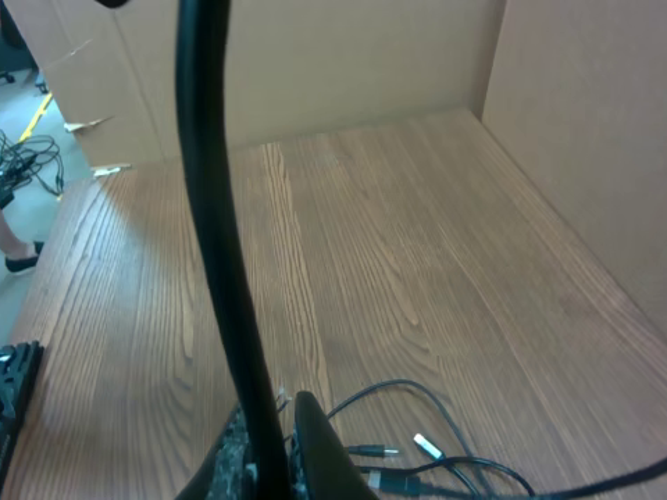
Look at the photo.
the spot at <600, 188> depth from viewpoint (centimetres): 60.5
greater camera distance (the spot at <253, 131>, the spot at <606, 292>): spot at <253, 131>
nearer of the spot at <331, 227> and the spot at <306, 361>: spot at <306, 361>
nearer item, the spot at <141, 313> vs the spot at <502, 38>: spot at <141, 313>
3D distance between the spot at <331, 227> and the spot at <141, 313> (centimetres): 30.6
